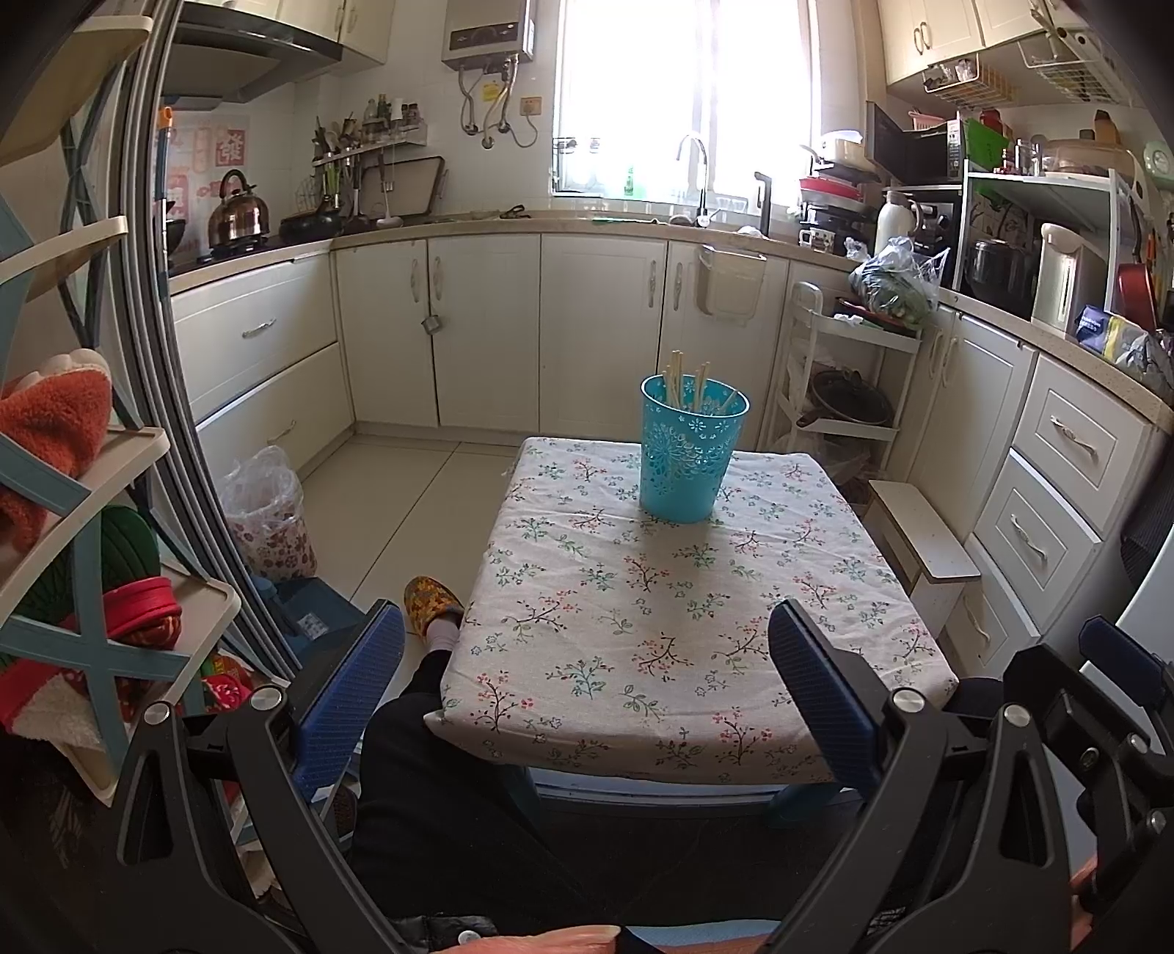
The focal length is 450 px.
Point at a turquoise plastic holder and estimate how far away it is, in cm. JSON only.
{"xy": [687, 455], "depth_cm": 50.4}
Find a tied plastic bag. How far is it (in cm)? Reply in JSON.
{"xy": [263, 508], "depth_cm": 79.5}
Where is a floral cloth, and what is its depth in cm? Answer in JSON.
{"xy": [613, 643], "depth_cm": 39.5}
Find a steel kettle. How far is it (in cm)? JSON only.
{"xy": [238, 220], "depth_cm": 95.6}
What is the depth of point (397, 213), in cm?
146.0
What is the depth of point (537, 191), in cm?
153.6
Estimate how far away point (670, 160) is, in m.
1.45
